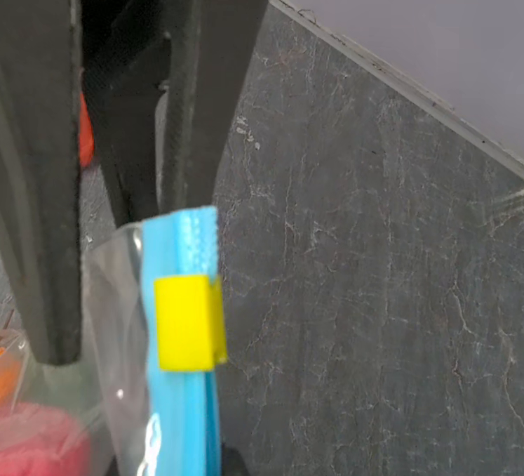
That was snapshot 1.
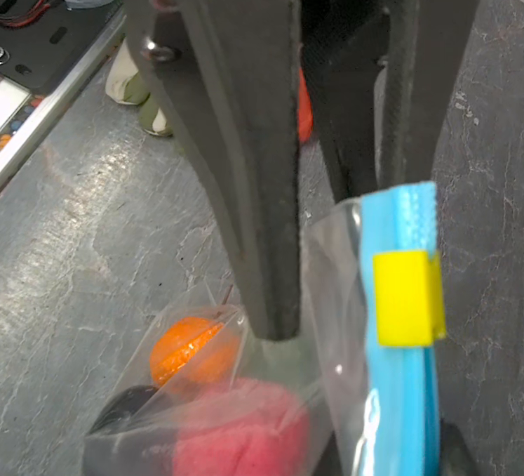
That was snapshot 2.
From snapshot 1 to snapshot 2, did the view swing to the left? Yes.
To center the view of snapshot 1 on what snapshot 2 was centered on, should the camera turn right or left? Left.
